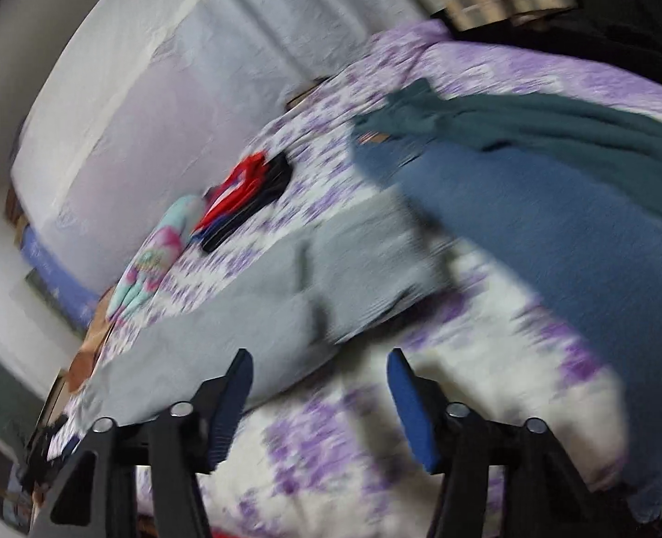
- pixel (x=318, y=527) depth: 10.1 cm
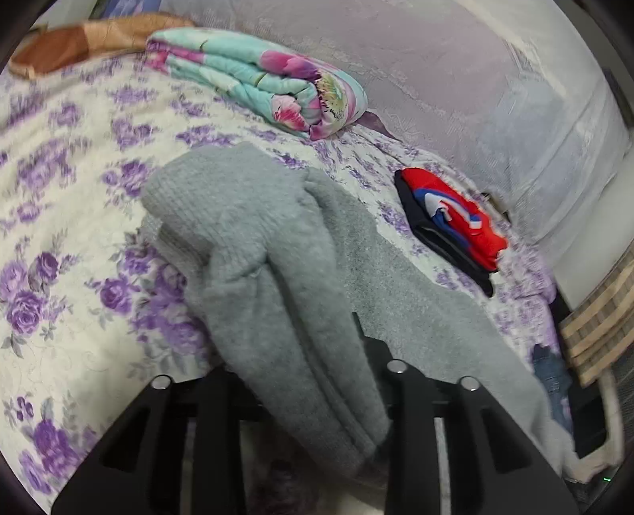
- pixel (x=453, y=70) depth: 47.6 cm
